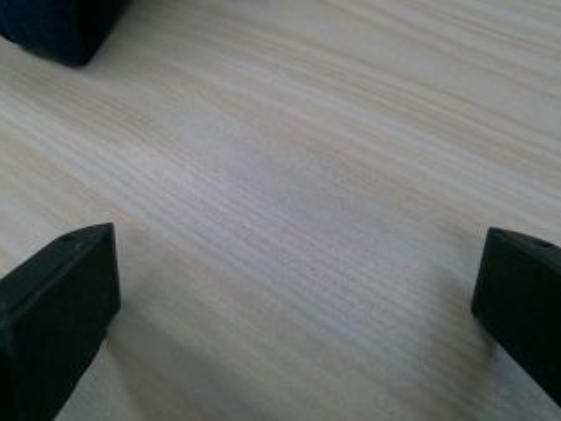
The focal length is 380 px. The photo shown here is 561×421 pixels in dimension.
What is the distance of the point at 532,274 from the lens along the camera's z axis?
0.236 ft

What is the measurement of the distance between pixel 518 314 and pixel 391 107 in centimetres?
8.0

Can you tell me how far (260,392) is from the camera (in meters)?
0.09

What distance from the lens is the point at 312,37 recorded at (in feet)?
0.49

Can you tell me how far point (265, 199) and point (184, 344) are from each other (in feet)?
0.15

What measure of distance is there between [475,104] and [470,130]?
0.01 meters

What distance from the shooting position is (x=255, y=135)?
12.6cm

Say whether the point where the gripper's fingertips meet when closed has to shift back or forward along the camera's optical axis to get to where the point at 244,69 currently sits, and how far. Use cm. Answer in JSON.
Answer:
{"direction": "forward", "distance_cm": 2.7}

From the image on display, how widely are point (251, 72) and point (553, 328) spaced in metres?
0.12

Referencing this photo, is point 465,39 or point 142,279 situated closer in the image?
point 142,279

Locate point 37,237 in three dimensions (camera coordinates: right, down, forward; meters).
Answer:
(-0.071, 0.008, 0.107)

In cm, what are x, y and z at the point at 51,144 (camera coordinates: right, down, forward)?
(-7.6, -2.2, 12.2)

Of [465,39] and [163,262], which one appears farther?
[465,39]

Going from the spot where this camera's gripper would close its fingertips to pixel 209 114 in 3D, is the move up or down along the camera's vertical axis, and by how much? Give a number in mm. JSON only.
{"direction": "up", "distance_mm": 39}

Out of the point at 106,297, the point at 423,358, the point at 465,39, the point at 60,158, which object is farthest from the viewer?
the point at 465,39

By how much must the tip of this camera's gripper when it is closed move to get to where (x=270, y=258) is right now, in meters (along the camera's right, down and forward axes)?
(-0.005, 0.007, -0.005)

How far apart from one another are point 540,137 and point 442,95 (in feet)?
0.11

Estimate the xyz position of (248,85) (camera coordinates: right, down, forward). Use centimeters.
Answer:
(-1.2, -4.5, 13.6)

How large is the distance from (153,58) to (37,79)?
43mm

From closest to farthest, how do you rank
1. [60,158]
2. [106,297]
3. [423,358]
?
1. [106,297]
2. [423,358]
3. [60,158]

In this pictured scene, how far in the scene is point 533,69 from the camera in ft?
0.47

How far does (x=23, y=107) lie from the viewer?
0.420 feet

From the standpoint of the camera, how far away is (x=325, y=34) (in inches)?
5.89

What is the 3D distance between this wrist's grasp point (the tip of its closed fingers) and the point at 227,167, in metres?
0.03

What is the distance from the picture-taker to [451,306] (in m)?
0.10

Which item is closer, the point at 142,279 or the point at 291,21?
the point at 142,279

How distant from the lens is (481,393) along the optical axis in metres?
0.10
